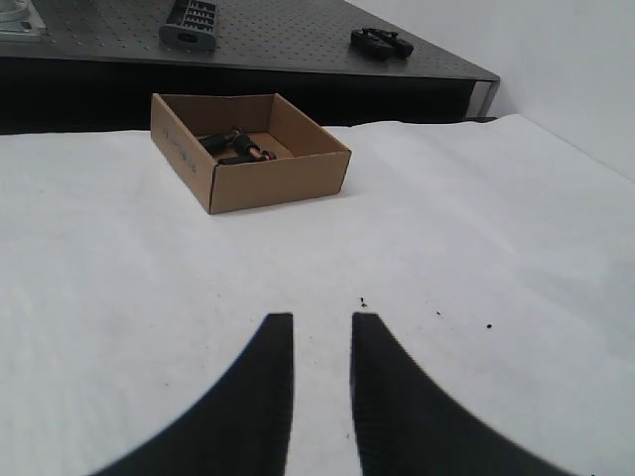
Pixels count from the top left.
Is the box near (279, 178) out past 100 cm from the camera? no
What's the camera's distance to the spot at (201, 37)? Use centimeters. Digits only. 61.4
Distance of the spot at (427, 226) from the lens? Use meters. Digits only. 0.490
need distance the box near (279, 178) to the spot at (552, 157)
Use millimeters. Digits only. 496
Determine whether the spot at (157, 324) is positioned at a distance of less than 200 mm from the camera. no
